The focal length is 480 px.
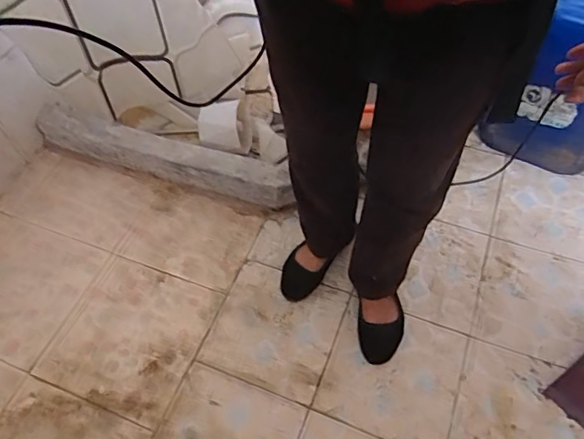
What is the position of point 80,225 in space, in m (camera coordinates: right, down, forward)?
(-0.512, 0.013, 1.170)

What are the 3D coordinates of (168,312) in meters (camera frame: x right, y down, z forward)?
(-0.262, 0.198, 1.028)

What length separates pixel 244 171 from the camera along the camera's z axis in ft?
3.70

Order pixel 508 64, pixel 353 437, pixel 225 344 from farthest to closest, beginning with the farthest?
1. pixel 225 344
2. pixel 353 437
3. pixel 508 64

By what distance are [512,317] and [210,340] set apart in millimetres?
617

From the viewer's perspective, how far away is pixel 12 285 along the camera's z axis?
3.517 ft

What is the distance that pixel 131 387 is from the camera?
0.94 m

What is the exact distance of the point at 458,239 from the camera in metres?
1.09

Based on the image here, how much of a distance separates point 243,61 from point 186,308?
731 mm

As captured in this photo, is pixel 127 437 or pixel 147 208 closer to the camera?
pixel 127 437

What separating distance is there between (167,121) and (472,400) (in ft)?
3.35

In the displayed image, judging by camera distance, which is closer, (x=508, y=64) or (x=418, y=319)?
(x=508, y=64)

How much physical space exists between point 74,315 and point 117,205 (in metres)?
0.29

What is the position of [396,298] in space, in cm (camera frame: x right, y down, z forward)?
(21.2, 16.1, 98.6)

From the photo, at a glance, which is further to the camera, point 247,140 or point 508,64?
point 247,140

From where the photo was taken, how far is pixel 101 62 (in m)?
1.08

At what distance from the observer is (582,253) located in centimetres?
105.7

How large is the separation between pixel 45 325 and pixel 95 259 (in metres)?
0.18

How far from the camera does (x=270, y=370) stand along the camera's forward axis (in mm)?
951

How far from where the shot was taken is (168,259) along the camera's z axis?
1.10 meters

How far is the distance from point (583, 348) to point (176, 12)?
1.10 meters

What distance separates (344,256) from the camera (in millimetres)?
1039

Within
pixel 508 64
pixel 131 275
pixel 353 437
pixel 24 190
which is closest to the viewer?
pixel 508 64
